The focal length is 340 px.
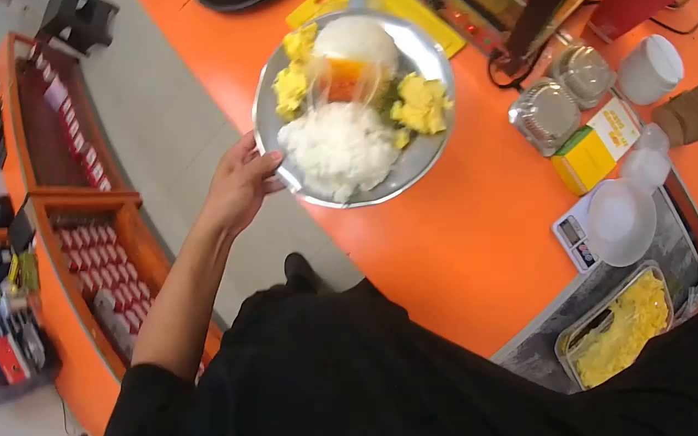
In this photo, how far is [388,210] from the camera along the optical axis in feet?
2.619

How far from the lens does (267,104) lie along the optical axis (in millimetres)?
381

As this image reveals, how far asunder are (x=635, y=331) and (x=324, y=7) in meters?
1.028

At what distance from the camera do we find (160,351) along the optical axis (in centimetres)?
33.6

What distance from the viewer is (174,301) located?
343 millimetres

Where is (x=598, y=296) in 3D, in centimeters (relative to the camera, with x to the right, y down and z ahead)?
(52.3, 18.2, 56.2)

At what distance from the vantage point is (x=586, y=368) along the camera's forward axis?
22.07 inches

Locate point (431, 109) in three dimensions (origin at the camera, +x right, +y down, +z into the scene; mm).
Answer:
(84, -110, 324)

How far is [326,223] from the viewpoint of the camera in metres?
0.931

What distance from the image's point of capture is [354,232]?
868 millimetres

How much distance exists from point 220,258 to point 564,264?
25.39 inches

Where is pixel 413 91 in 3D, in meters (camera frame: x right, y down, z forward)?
(0.066, -0.130, 0.327)

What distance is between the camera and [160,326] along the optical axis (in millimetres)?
341

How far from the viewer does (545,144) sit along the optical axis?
1.847 ft
